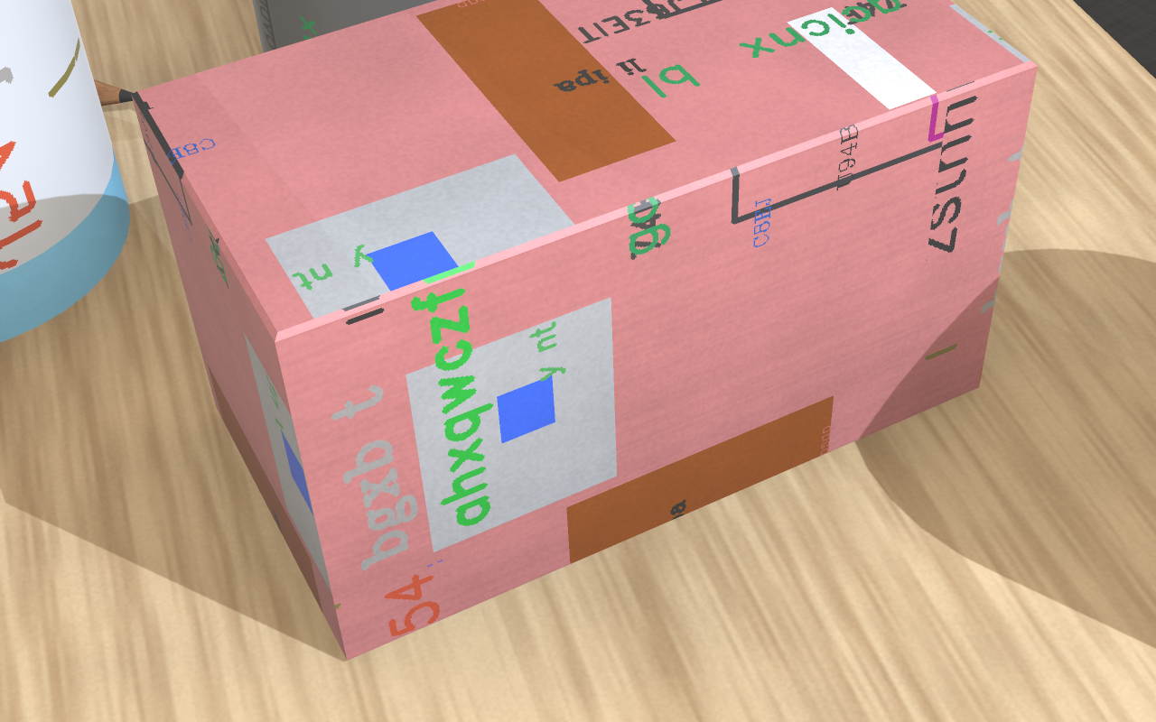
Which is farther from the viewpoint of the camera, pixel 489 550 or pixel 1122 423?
pixel 1122 423

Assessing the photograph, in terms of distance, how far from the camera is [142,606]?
0.27 metres

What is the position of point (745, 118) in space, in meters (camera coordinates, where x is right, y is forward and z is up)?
(0.024, 0.239, 0.035)

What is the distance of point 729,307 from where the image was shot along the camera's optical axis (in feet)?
0.81

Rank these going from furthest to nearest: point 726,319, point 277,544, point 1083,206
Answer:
1. point 1083,206
2. point 277,544
3. point 726,319

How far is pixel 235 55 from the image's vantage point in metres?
0.38

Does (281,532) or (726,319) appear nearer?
(726,319)

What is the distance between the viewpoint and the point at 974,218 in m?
0.26

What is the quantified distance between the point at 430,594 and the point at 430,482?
2.5 cm

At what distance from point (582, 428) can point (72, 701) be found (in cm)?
8.9

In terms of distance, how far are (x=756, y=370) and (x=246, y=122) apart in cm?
8.7

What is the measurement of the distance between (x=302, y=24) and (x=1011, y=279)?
0.14 meters

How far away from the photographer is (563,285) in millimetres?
228

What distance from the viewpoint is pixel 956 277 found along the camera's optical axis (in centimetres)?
27.0

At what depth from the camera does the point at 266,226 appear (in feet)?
0.74

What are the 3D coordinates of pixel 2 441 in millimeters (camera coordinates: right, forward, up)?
(-103, 295, -14)

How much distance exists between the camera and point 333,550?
0.24m
